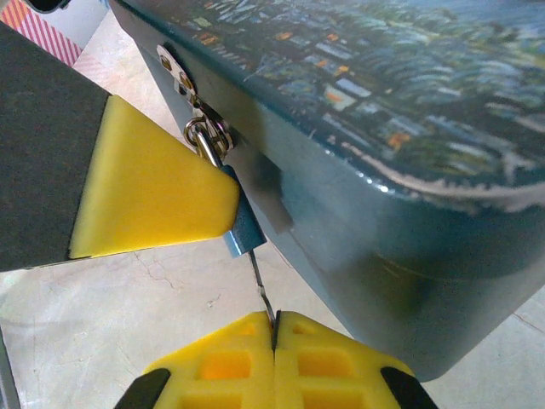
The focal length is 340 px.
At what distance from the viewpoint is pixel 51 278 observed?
1.031 feet

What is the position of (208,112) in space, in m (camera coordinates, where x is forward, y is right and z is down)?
(0.107, -0.019, -0.030)

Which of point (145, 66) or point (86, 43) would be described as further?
point (86, 43)

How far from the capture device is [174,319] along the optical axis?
8.21 inches

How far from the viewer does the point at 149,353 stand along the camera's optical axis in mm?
209

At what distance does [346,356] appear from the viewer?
0.226 feet

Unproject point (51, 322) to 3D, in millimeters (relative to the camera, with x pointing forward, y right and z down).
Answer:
(285, -187, 101)

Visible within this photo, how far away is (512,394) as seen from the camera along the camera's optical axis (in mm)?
111

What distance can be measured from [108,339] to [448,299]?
238 mm

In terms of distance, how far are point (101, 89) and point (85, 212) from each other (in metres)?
0.027

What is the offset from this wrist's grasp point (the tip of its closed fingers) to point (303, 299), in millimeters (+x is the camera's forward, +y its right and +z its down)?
(73, 16, 11)

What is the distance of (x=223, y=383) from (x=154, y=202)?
43 mm

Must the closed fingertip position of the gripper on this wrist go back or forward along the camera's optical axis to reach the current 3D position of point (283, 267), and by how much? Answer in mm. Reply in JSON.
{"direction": "forward", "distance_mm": 86}

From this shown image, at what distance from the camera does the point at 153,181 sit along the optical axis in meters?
0.080

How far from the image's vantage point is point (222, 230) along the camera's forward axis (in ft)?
0.317

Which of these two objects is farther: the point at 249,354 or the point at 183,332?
the point at 183,332

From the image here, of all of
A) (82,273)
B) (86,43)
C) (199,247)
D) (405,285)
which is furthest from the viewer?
(86,43)

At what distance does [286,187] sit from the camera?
0.095 metres

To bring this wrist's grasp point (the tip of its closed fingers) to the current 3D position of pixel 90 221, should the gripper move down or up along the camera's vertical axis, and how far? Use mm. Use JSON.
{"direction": "up", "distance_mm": 32}

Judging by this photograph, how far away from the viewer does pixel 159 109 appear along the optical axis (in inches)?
12.68

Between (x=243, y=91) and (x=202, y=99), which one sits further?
(x=202, y=99)

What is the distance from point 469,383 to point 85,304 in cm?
26.5

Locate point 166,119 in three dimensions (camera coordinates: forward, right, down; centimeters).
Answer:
(30.8, -9.4, -7.9)

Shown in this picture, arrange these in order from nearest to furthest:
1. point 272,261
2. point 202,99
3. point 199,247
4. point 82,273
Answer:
point 202,99 → point 272,261 → point 199,247 → point 82,273

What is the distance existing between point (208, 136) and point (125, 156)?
0.119ft

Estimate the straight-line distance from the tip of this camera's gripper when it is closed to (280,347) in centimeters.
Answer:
2.2

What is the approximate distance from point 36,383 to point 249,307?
211 millimetres
